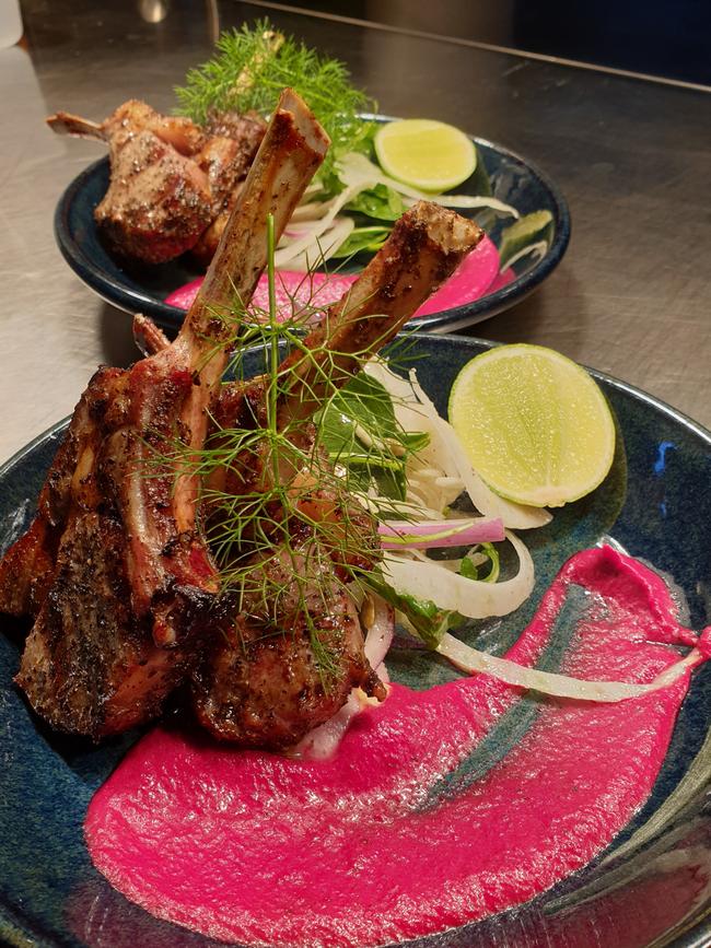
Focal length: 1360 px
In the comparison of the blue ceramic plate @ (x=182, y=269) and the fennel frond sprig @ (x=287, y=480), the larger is the blue ceramic plate.
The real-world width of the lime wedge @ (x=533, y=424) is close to 2 inches.
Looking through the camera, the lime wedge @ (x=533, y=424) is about 15 inches away.
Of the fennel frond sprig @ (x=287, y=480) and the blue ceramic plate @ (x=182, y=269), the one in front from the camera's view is the fennel frond sprig.
